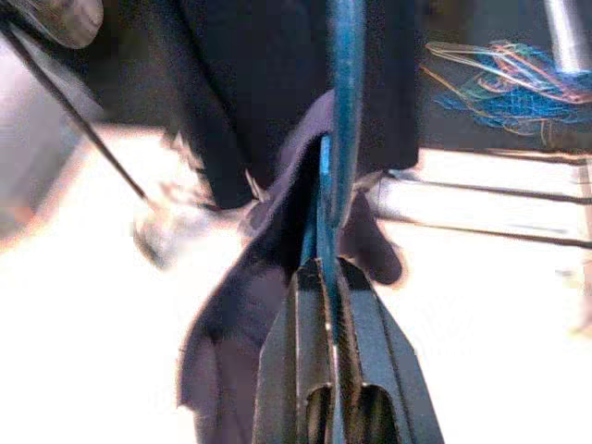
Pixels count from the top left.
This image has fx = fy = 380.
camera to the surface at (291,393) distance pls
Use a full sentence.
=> The z-distance from the camera to the surface at (291,393) is 6.8 centimeters.
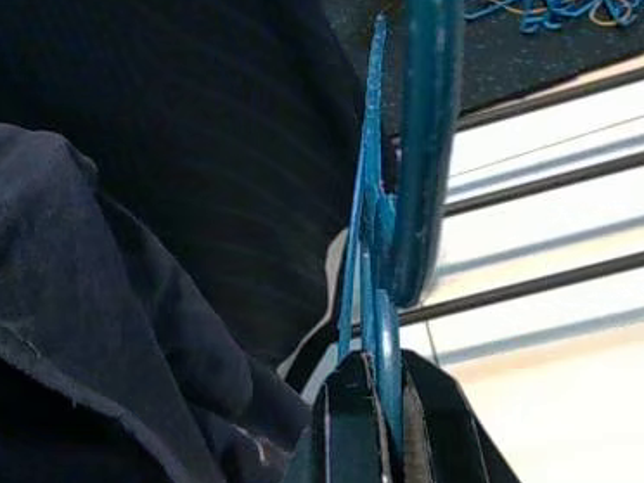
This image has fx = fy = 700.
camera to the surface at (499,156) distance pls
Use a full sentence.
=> The z-distance from the camera to the surface at (499,156) is 94.2 centimeters.
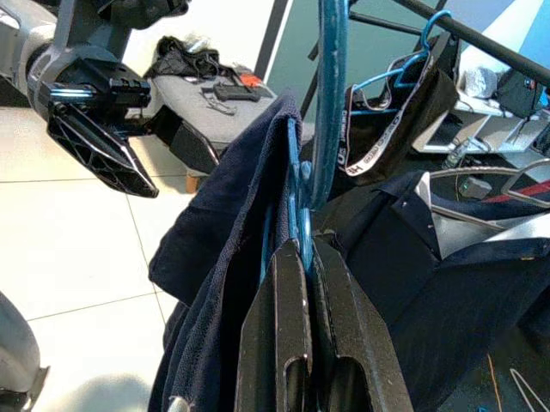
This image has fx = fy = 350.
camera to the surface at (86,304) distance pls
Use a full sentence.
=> The z-distance from the camera to the surface at (86,304) is 96.5 centimeters.
